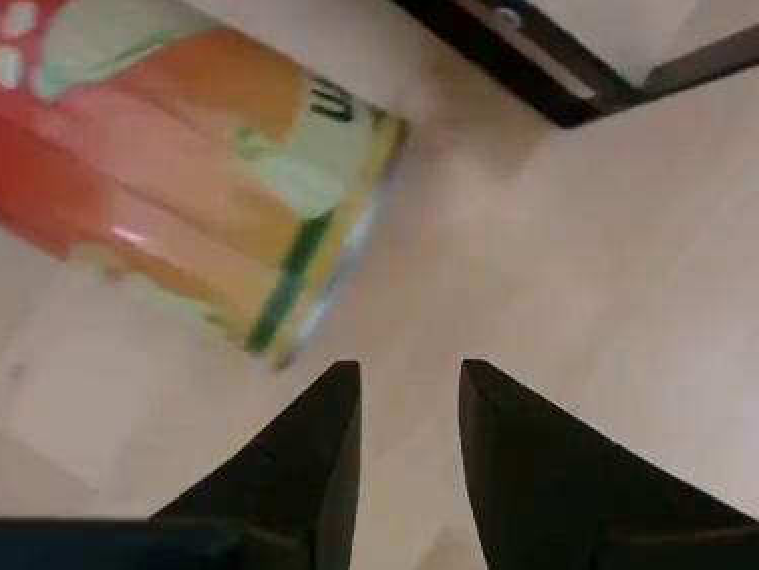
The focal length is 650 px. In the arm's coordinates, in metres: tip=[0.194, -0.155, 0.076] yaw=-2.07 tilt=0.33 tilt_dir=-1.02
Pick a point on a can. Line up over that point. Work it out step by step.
Can: at (83, 111)
Spot straight below the gripper: (331, 316)
Offset right in the picture ≈ -0.058 m
Offset up in the picture ≈ 0.049 m
Picture right, in the arm's axes = (cos(yaw), sin(yaw)) = (cos(-2.07), sin(-2.07)) = (-0.479, -0.878)
Picture up, in the arm's axes = (-sin(yaw), cos(yaw)) = (0.878, -0.479)
Move = offset right × picture right + offset up × picture up = -0.058 × (-0.479, -0.878) + 0.049 × (0.878, -0.479) = (0.071, 0.027) m
New position = tip + move = (0.194, -0.155) + (0.071, 0.027) = (0.265, -0.128) m
Length of the move = √(0.071² + 0.027²) = 0.076 m
Lined up before moving (within 0.02 m)? 0.076 ≥ 0.02, so no
